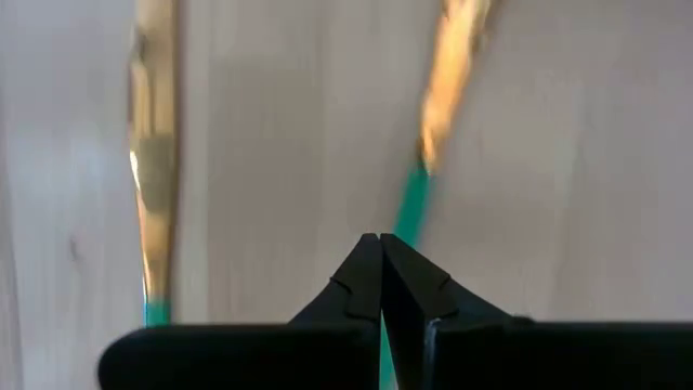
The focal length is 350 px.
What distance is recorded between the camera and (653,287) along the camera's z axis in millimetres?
134

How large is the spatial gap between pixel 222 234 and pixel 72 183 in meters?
0.07

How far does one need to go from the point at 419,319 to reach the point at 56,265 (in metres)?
0.17

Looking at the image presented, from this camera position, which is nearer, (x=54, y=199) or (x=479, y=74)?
(x=479, y=74)

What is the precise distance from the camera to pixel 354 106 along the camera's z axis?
0.447 feet

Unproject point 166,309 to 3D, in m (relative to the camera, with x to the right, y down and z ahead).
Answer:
(-0.080, 0.052, 0.156)

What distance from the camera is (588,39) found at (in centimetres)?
12.5

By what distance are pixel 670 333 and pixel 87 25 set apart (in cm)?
19.4

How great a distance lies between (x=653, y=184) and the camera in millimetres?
129

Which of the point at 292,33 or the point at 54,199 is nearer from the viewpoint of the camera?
the point at 292,33

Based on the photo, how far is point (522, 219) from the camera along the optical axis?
0.14 metres

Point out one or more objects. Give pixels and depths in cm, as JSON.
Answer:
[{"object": "green-handled utensil", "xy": [412, 206], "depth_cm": 13.9}]

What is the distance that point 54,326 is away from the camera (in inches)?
6.46

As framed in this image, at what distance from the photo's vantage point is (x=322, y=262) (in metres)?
0.15

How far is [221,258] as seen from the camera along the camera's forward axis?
0.15 meters

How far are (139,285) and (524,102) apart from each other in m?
0.18

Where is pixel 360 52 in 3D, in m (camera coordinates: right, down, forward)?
(0.005, -0.053, 0.133)
